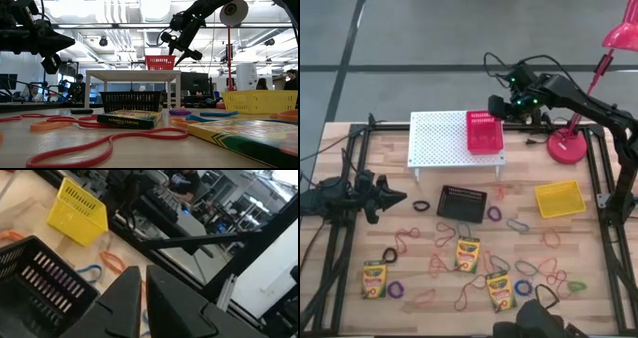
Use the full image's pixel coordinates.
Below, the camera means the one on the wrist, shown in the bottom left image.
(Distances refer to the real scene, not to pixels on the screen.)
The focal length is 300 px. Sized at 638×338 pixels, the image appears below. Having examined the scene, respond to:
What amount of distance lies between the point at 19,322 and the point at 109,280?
0.237 meters

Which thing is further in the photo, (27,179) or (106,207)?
(106,207)

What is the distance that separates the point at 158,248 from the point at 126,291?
709 millimetres

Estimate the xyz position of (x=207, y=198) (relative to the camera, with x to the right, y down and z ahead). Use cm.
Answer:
(79.6, -76.4, 413.4)

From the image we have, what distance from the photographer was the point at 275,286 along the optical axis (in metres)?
4.319

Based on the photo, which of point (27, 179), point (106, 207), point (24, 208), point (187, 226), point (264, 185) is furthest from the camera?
point (264, 185)

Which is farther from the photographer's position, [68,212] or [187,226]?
[187,226]

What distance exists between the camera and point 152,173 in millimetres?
1190

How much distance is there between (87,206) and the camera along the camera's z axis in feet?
2.125

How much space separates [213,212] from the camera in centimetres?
415.8

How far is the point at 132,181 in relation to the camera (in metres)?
0.727

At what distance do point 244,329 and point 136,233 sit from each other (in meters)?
0.742

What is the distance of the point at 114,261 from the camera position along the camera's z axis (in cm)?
61.6

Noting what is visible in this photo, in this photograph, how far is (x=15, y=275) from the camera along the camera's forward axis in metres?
0.354

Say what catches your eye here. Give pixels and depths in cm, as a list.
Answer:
- black basket [17,289]: 34.2 cm

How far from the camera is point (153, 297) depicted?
9.3 cm

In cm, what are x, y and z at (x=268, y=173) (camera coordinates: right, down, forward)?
(152.8, -104.9, 391.5)

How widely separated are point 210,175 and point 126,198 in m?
3.533
